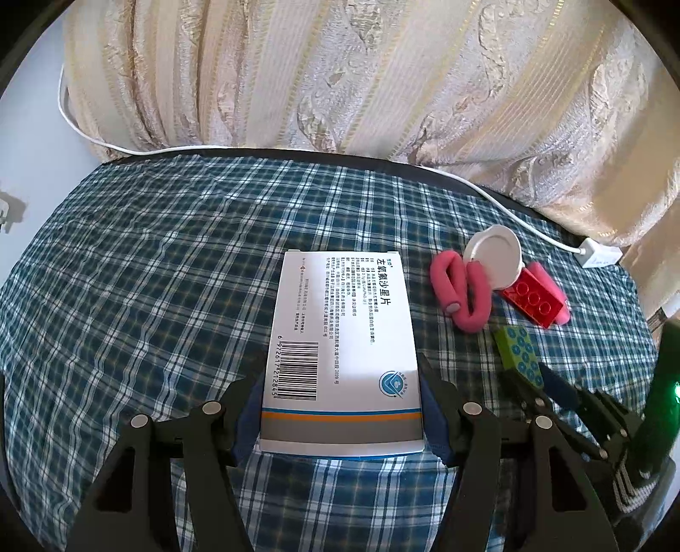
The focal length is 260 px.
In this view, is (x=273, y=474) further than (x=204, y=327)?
No

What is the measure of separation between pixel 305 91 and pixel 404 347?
33.8cm

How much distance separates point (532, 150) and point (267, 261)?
353 millimetres

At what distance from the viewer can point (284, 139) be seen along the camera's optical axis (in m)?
0.344

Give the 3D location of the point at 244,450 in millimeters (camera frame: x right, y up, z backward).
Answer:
(-31, -53, -69)

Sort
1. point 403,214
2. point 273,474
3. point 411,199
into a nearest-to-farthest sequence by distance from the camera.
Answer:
point 273,474
point 403,214
point 411,199

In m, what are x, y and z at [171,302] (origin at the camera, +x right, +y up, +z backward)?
(-0.137, -0.012, -0.180)

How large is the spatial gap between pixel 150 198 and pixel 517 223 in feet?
1.695

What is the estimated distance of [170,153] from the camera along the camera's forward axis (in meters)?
0.334

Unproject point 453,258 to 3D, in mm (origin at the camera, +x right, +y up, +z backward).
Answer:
(104, 27, -226)

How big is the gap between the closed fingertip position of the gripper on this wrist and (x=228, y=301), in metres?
0.107

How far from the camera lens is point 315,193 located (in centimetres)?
28.7

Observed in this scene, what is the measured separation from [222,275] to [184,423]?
156 mm

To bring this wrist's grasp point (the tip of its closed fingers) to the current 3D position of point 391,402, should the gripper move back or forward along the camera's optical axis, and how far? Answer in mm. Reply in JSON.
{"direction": "back", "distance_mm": 36}

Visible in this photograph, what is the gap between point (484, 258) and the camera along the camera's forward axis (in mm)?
219

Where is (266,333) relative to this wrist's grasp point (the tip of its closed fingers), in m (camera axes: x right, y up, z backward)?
(-0.052, 0.003, -0.047)

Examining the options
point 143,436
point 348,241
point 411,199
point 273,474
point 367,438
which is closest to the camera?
point 143,436

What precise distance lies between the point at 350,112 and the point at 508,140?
21.9 cm

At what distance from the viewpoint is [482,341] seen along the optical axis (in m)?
0.193

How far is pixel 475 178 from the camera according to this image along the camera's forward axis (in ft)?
1.133

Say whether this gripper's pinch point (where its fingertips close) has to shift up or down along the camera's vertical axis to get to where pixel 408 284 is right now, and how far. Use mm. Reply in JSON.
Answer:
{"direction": "up", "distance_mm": 38}

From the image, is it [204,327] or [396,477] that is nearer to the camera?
[396,477]

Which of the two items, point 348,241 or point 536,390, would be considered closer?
point 536,390

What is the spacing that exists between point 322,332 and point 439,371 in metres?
0.110

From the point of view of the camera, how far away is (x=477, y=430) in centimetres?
6.3

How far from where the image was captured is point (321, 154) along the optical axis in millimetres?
353

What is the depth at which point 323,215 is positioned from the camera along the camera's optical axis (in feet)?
0.859
